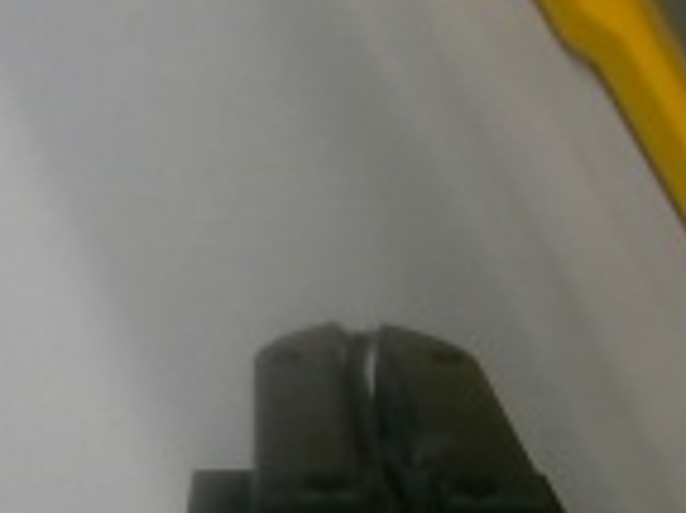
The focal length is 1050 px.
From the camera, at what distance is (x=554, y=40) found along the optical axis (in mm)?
265

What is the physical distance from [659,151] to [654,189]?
1.4 cm

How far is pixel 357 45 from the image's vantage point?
0.258 metres

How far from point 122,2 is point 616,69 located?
0.116m

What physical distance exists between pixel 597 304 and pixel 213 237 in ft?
0.294

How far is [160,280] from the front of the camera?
0.770ft

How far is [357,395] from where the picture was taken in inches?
3.95

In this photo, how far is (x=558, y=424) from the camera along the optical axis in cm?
23.7

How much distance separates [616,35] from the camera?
24.0 cm

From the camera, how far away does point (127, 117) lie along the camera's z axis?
0.804 feet

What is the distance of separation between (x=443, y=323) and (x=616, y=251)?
1.77 inches

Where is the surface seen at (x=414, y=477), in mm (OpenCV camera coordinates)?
(6, 18, 82)

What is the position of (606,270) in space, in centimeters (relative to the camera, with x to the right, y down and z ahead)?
(6.1, 0.4, 24.9)

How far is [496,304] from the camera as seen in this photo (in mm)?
244

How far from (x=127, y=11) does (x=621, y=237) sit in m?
0.128

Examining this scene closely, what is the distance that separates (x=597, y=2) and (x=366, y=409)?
0.555 ft

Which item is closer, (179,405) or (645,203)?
(179,405)

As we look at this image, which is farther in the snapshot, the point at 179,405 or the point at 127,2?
the point at 127,2

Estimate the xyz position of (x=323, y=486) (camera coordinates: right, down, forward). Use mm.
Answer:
(-2, 18, 82)

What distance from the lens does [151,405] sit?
0.226 m
